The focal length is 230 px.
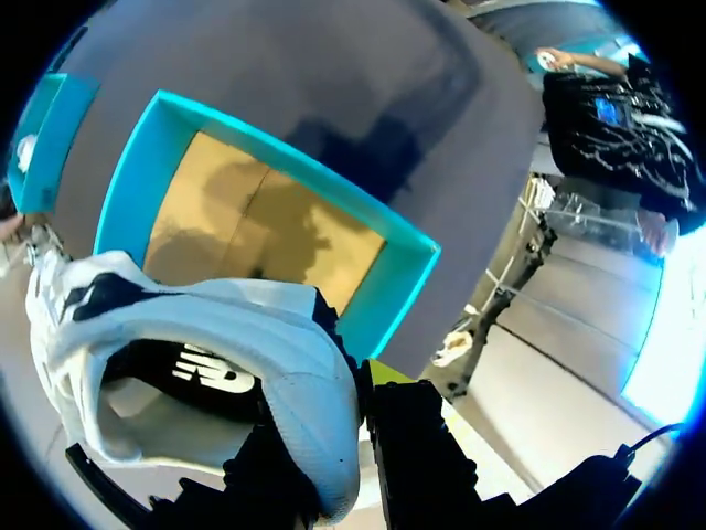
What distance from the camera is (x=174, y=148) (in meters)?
0.227

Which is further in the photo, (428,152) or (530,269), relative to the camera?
(530,269)

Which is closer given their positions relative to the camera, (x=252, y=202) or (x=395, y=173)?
(x=252, y=202)

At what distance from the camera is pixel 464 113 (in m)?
0.345

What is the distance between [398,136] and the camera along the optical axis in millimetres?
334

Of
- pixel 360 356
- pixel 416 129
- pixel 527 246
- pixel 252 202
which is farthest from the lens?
pixel 527 246

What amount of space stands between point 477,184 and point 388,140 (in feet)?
0.651

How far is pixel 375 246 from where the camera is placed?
1.203 feet

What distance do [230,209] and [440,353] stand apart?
139.8 cm

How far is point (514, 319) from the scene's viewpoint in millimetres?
1274

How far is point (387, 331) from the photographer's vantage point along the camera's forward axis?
0.824ft

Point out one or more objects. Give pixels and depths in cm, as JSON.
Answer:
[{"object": "box", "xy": [263, 240], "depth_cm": 32.5}]

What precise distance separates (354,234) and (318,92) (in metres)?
0.243

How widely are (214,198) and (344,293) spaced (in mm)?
254

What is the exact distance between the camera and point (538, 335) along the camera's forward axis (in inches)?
41.13

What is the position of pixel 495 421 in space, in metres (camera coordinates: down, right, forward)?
(1.013, 0.969, 1.094)

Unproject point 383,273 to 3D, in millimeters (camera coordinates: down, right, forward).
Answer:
(5, 45, 327)

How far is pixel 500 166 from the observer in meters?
0.390
